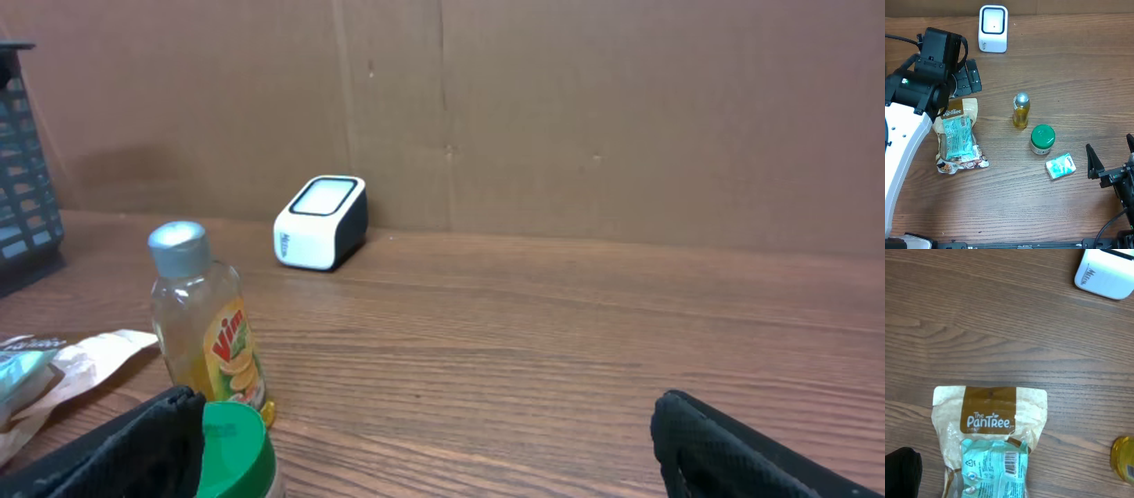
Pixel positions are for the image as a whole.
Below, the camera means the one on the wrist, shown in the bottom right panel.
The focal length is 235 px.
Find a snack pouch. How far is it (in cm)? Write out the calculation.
Pixel: (989, 418)
Edges: (941, 446), (1035, 446)
Size in the image = 1035 - 941 = 94 px
Physical size: about 12.0 cm
Distance = focal length * physical size / size in the image = 235 * 12.0 / 94 = 30.0 cm
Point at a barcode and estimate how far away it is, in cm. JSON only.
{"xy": [1009, 462], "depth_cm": 26.9}
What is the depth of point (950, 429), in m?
0.293
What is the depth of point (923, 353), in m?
0.339
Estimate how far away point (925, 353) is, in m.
0.339
